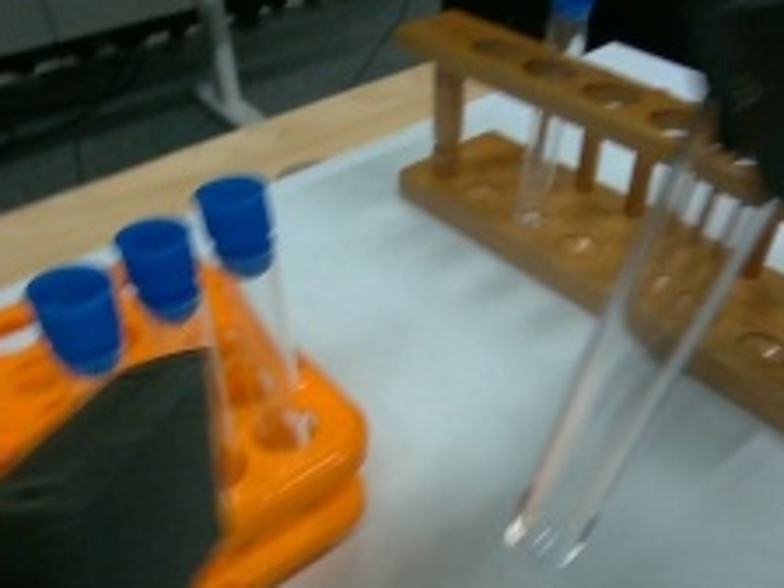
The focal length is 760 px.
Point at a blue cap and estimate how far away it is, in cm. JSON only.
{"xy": [71, 295], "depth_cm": 14.5}
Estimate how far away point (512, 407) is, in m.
0.286
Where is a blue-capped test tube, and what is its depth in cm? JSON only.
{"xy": [232, 201], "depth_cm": 16.5}
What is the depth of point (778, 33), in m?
0.079
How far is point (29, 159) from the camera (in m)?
1.650
